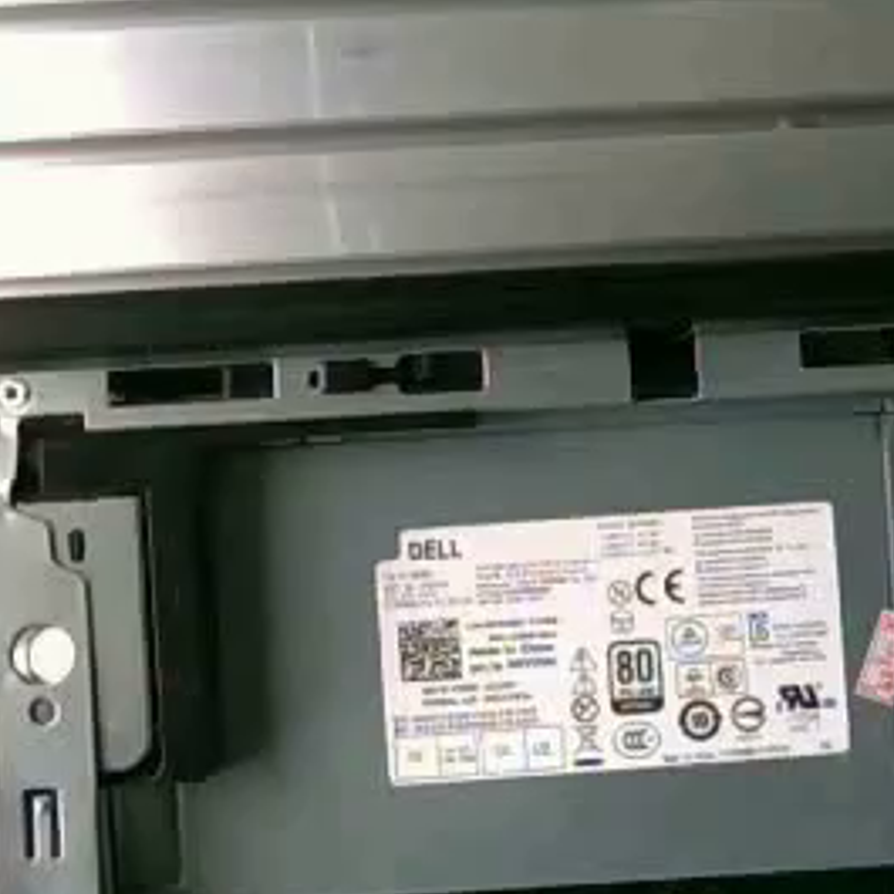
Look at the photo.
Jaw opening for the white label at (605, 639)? 4.2 centimetres
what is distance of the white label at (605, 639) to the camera 22.4 centimetres
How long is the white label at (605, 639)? 7.7 centimetres
